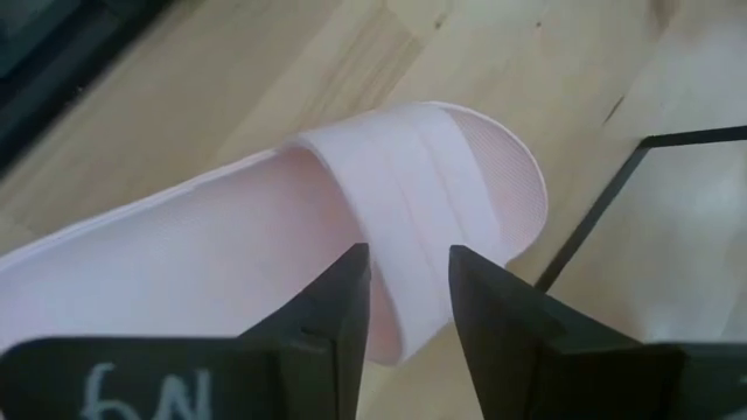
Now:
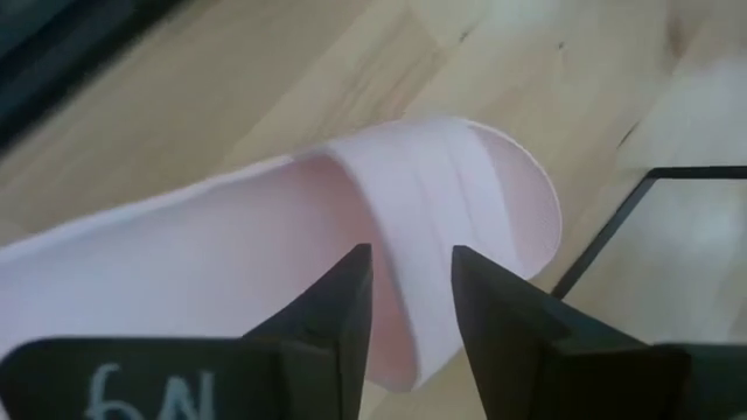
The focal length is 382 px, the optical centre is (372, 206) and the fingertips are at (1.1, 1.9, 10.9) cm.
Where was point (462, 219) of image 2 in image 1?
[441, 206]
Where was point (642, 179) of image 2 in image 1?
[635, 149]
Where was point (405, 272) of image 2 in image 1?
[385, 259]
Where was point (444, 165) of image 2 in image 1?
[415, 148]
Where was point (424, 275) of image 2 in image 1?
[405, 262]
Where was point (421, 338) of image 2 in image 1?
[405, 318]
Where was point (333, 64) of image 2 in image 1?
[311, 61]
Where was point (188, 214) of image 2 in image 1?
[182, 210]
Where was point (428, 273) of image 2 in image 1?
[409, 260]
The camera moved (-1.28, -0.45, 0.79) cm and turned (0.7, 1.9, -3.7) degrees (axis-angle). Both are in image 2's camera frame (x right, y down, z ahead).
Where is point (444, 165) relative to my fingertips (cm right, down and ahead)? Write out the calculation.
Same point in image 1: (415, 148)
Lens distortion: small
Corrected for the turn = (415, 148) rotated by (-0.7, -1.9, 3.7) degrees = (406, 155)
Disparity in x = 406 - 444 = -38 px
Pixels from centre = 406 - 372 = 34 px
Depth = (focal length * move right - pixels from centre * move ahead) / disparity = (382 * (-1.28) - 34 * 0.79) / (-38) = (-488.96 - 26.86) / (-38) = -515.82 / (-38) = 13.6 cm
Right of the camera = (x - centre x) * depth / focal length = (444 - 372) * 13.6 / 382 = 2.6 cm
Down from the camera = (y - centre y) * depth / focal length = (165 - 206) * 13.6 / 382 = -1.5 cm
Offset = (right, down, depth) - fingertips = (2.6, -1.5, 13.6) - (1.1, 1.9, 10.9) = (1.5, -3.4, 2.7) cm
Between the fingers? no
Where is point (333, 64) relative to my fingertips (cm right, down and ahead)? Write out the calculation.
Same point in image 1: (311, 61)
Lens distortion: small
Corrected for the turn = (311, 61) rotated by (-0.7, -1.9, 3.7) degrees = (308, 62)
Disparity in x = 308 - 333 = -25 px
Pixels from centre = 308 - 372 = -64 px
Depth = (focal length * move right - pixels from centre * move ahead) / disparity = (382 * (-1.28) - (-64) * 0.79) / (-25) = (-488.96 - (-50.56)) / (-25) = -438.4 / (-25) = 17.5 cm
Right of the camera = (x - centre x) * depth / focal length = (333 - 372) * 17.5 / 382 = -1.8 cm
Down from the camera = (y - centre y) * depth / focal length = (64 - 206) * 17.5 / 382 = -6.5 cm
Offset = (right, down, depth) - fingertips = (-1.8, -6.5, 17.5) - (1.1, 1.9, 10.9) = (-2.9, -8.4, 6.6) cm
Between the fingers? no
